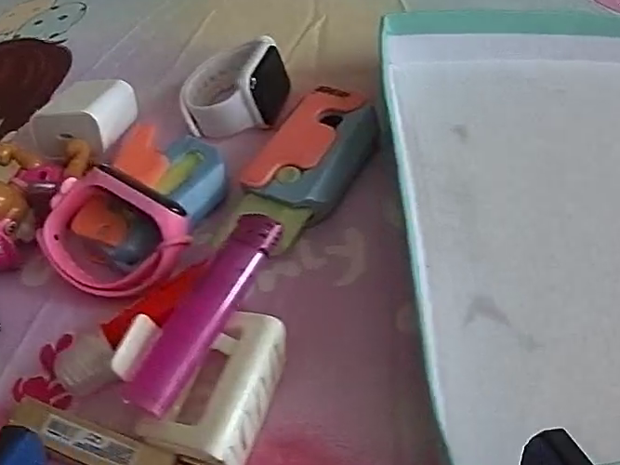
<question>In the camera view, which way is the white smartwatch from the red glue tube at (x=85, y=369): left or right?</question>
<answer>right</answer>
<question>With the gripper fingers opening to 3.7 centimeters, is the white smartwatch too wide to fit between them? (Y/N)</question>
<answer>Y</answer>
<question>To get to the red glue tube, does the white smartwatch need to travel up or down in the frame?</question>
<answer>down</answer>
